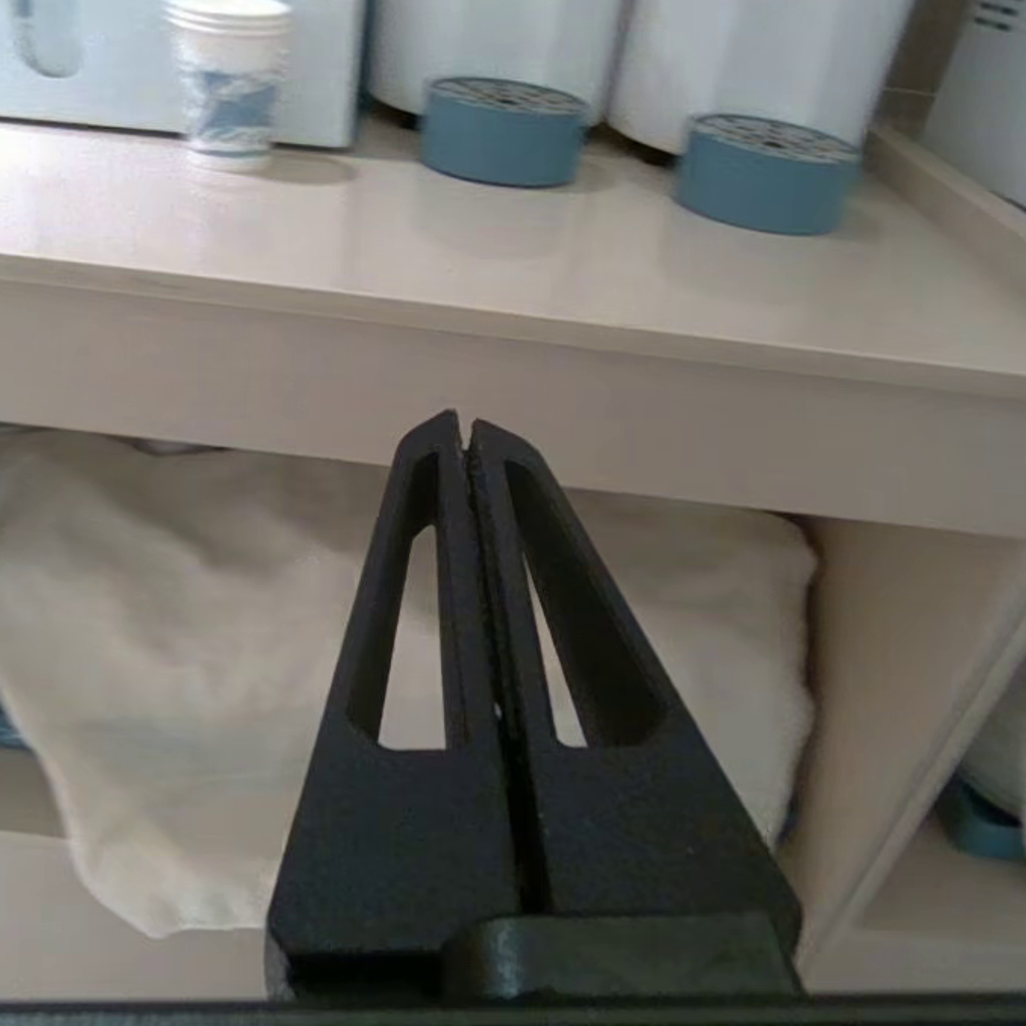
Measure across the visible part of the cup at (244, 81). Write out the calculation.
True span ≈ 6.2 cm
Endpoints: (182, 81), (281, 81)
Apparent span = 281 - 182 = 99 px
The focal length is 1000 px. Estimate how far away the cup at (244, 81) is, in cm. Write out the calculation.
Depth = focal length × true span / apparent span = 1000 × 6.2 / 99 = 62.6 cm
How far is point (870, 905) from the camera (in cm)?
81.6
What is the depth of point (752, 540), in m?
0.841
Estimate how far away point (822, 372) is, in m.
0.514
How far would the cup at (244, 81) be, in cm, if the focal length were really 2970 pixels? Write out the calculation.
Depth = focal length × true span / apparent span = 2970 × 6.2 / 99 = 186.0 cm
